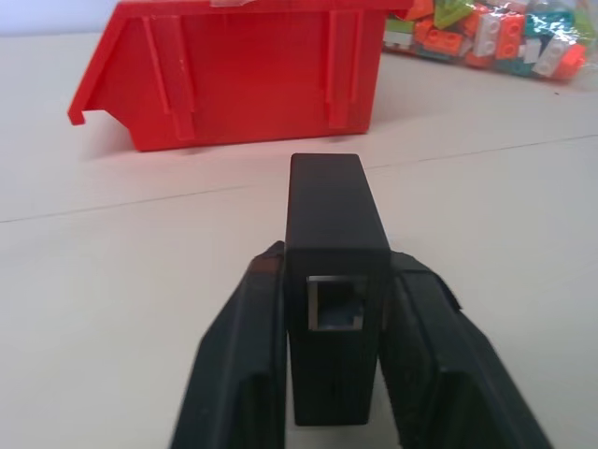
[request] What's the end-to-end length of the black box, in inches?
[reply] approximately 2.8 inches
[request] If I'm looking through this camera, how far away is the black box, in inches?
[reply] approximately 2.8 inches
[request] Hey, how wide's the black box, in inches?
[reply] approximately 0.8 inches
